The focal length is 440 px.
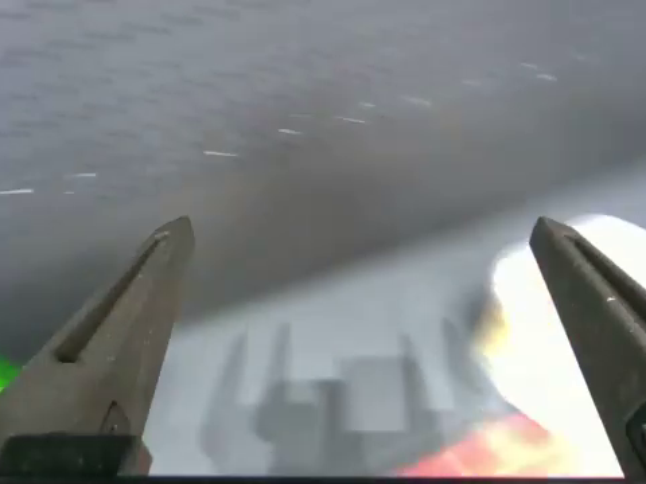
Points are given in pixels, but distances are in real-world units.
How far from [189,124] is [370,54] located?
0.176m

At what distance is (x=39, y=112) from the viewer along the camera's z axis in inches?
14.14

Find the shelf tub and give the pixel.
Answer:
(561, 343)

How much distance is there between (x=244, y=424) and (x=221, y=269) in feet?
0.438

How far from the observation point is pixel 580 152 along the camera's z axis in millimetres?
421

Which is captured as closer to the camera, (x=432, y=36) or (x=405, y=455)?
(x=405, y=455)

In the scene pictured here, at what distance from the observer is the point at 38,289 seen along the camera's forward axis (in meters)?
0.376

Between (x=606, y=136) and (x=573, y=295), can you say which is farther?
(x=606, y=136)

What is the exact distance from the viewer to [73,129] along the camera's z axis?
0.374 m

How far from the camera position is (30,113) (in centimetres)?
35.8

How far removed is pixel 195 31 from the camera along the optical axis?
1.158ft

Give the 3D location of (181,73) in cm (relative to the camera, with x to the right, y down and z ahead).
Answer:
(-11.7, -13.9, 36.9)

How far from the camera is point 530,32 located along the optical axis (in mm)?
434

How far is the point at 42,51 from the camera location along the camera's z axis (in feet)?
1.095

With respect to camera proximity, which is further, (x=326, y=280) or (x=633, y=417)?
(x=326, y=280)

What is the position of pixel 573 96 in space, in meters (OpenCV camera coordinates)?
(0.281, -0.163, 0.491)

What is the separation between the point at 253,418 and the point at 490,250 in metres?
0.216

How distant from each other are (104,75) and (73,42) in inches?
1.17
